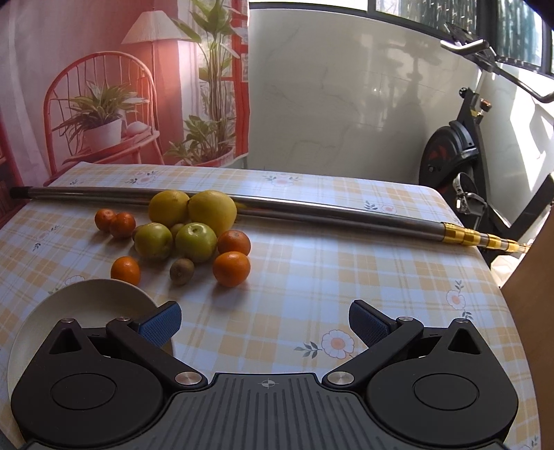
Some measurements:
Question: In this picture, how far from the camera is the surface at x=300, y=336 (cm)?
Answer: 22.7 cm.

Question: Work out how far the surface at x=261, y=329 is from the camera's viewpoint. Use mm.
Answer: 234 mm.

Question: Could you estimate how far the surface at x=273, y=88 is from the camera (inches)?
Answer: 45.9 in.

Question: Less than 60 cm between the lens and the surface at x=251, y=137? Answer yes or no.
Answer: No.

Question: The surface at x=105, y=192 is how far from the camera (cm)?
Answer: 38.4 cm.

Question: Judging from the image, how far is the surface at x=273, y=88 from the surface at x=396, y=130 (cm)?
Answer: 70.8 cm.

